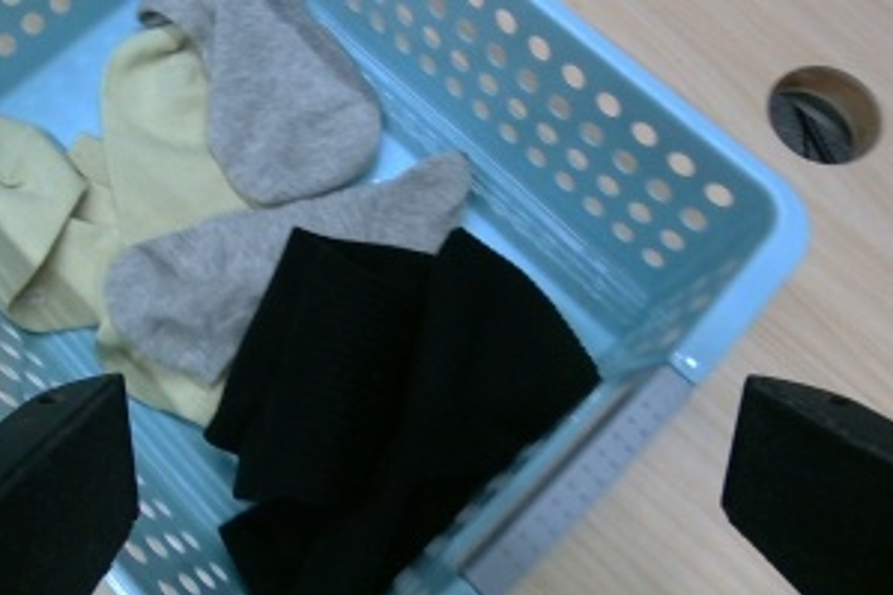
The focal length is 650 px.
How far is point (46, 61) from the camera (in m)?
0.289
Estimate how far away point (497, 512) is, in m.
0.181
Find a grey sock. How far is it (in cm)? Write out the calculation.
Pixel: (297, 112)
Opposite edges: (211, 110), (335, 45)
Span in the image = √((335 - 211)² + (110 - 45)²) = 140 px
Actual span ≈ 6.3 cm
Depth = focal length × actual span / span in the image = 650 × 6.3 / 140 = 29.2 cm
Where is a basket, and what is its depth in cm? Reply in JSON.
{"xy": [640, 216], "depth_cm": 23.3}
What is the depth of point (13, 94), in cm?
28.7
